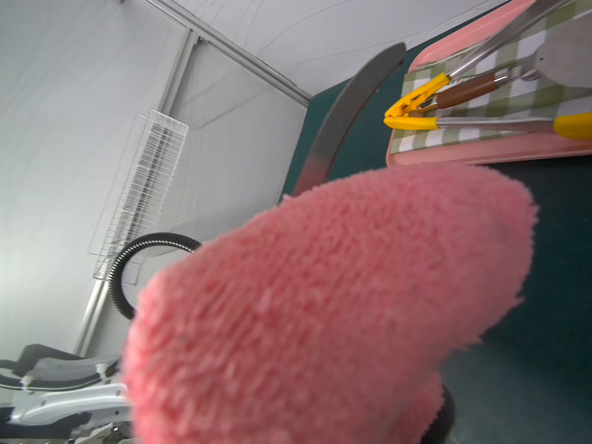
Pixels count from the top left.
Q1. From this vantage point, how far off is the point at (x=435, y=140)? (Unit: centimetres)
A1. 38.6

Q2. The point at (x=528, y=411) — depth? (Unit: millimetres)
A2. 247

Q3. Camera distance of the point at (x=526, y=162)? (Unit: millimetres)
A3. 302

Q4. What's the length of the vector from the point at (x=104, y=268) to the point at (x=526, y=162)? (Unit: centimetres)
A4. 84.4

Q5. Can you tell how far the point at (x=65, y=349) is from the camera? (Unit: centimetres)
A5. 61.0

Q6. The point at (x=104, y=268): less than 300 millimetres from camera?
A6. No

